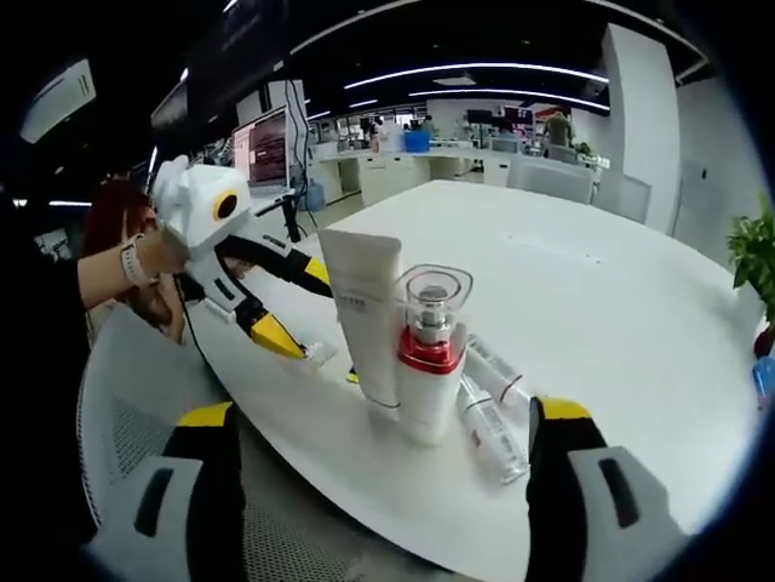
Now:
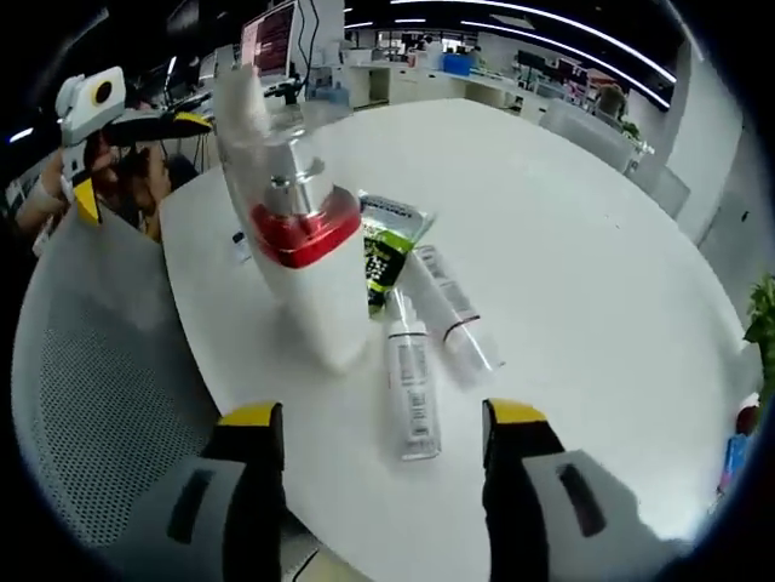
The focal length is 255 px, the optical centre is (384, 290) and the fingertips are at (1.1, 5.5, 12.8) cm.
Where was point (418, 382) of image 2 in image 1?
[497, 430]
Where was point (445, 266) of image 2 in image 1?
[487, 346]
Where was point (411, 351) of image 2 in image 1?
[482, 412]
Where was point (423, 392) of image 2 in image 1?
[504, 435]
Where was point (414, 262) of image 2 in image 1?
[465, 350]
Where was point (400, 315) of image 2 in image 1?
[467, 391]
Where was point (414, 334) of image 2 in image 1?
[482, 400]
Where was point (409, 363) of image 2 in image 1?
[485, 420]
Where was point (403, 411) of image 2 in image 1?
[496, 451]
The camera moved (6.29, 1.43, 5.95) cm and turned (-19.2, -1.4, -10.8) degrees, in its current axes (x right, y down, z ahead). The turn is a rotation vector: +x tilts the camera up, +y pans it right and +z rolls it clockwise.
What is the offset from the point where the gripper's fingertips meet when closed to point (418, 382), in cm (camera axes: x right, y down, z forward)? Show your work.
Match in image 1: (497, 430)
Lens distortion: too large to triangulate
Estimated depth ≈ 14.7 cm
Right of the camera ≈ 2.0 cm
Down from the camera ≈ 5.6 cm
From the fingertips = (right, down, depth) - fingertips = (2.0, 5.6, 14.7) - (1.1, 5.5, 12.8) = (0.9, 0.1, 1.9) cm
Is that point where the fingertips would close? no
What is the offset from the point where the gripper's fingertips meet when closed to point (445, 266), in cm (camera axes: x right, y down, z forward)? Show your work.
Match in image 1: (487, 346)
Lens distortion: too large to triangulate
Estimated depth ≈ 20.3 cm
Right of the camera = (x - centre x) · depth / focal length = (445 - 384) · 20.3 / 255 = 4.9 cm
Down from the camera = (y - centre y) · depth / focal length = (266 - 290) · 20.3 / 255 = -1.9 cm
From the fingertips = (right, down, depth) - fingertips = (4.9, -1.9, 20.3) - (1.1, 5.5, 12.8) = (3.8, -7.4, 7.5) cm
Is that point where the fingertips would close? no
